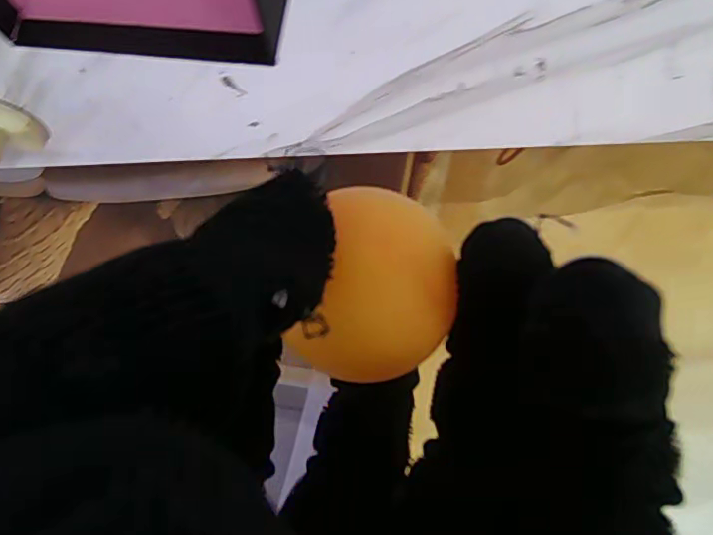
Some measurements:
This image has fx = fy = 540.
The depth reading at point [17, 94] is 42 cm.
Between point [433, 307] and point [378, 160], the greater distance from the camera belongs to point [378, 160].
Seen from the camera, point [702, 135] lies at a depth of 39 cm.
